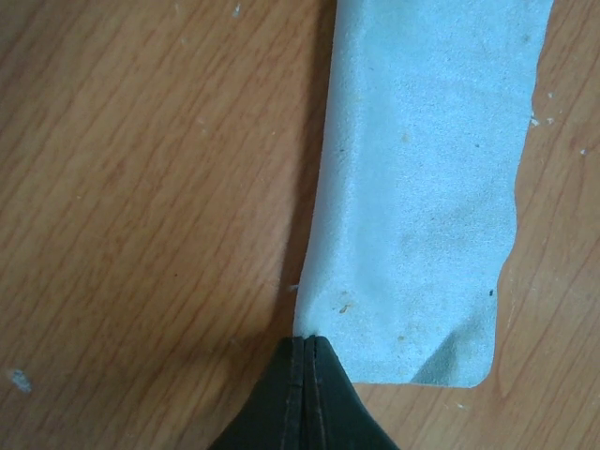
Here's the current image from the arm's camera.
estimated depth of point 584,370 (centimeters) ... 12.8
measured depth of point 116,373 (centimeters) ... 8.5
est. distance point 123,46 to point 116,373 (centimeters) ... 7.4
